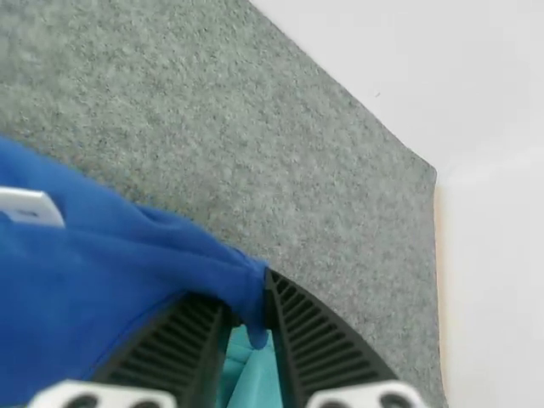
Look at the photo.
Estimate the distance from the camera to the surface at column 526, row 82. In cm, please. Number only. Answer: 39.2
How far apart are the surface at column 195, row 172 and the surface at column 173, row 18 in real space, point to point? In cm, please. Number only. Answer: 12.4
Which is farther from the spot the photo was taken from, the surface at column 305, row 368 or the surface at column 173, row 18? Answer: surface at column 173, row 18
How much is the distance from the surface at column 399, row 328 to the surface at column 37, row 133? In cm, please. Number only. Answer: 34.2
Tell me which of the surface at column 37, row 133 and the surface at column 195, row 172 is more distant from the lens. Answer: surface at column 195, row 172
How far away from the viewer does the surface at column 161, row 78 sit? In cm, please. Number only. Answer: 27.1
